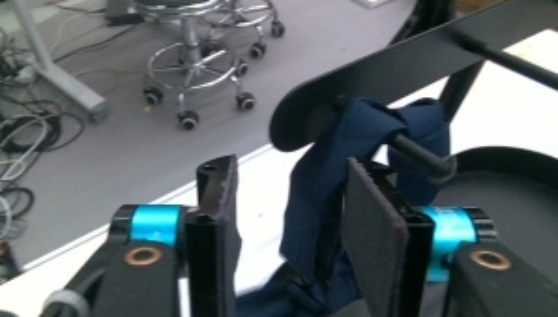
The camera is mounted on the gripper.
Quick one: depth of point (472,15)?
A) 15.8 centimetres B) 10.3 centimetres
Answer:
A
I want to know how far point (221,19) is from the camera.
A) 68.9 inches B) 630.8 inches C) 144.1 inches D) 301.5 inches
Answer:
A
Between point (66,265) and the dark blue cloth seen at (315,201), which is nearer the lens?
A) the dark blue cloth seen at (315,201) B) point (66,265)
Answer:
A
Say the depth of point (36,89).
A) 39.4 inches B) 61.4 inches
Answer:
B
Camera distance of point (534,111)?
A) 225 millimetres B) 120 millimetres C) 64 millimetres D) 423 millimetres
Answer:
D
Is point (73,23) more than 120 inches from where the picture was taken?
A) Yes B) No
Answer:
B
